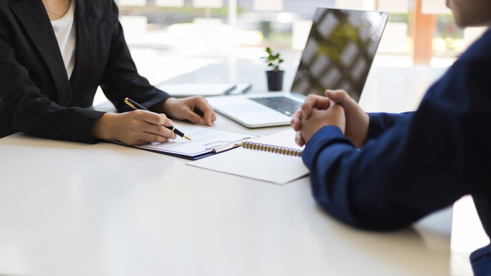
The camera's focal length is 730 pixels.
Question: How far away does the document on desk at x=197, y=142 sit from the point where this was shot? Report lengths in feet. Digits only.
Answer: 4.4

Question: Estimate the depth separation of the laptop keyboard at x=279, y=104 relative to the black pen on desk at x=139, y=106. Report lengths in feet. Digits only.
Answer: 0.8

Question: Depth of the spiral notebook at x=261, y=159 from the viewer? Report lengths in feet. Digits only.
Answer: 4.1

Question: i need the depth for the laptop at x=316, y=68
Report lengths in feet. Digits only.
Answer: 5.7

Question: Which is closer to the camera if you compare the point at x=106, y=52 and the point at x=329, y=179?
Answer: point at x=329, y=179

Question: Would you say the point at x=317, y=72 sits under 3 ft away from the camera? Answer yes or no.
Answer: no

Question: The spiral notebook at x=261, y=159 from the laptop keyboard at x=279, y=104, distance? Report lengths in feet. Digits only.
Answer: 1.4

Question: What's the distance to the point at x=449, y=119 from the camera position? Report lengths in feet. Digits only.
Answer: 3.0

